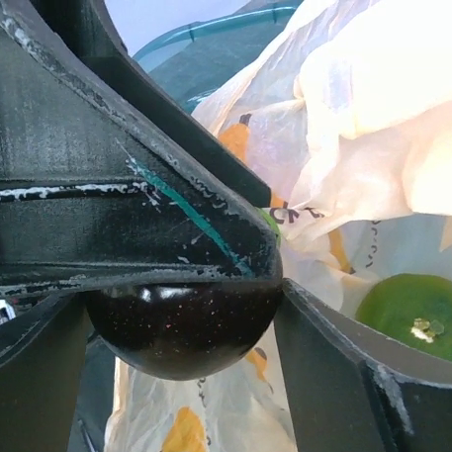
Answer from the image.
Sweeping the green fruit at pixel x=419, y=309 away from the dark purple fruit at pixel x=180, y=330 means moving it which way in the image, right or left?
Right
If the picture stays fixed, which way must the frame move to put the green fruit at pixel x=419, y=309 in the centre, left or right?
Right
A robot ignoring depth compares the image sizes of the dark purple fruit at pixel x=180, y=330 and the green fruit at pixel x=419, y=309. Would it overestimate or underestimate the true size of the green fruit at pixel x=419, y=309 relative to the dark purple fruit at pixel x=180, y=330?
Underestimate
